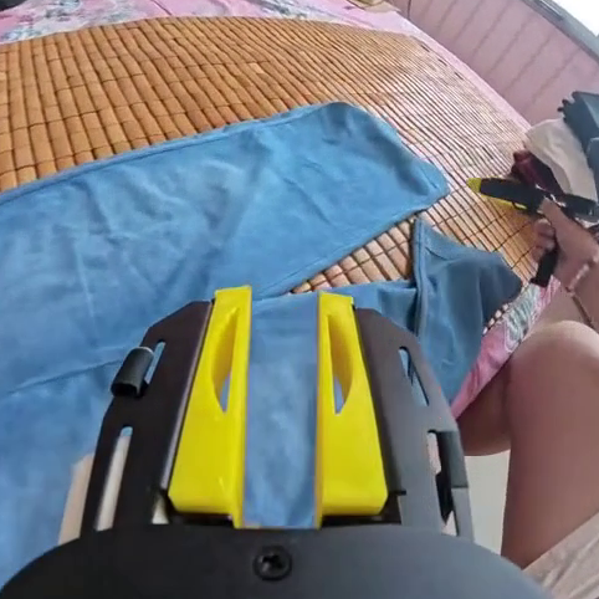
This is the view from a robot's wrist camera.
Question: how far is the bamboo mat at [59, 103] from the blue jeans at [59, 277] in real life
Answer: 38.7 cm

Question: How far is the blue jeans at [59, 277] from me, looking through this camera?
Answer: 36.4 cm

Question: Distance of the bamboo mat at [59, 103] from the lens?
Answer: 49.0 cm

Question: am i right that the point at [67, 439] is further from camera than the point at [554, 477]
Answer: nope

Question: The point at [147, 81] is how far from the camera?
Answer: 58.5 cm

Question: which one closer to camera, the point at [501, 54] or the point at [31, 234]?
Answer: the point at [31, 234]

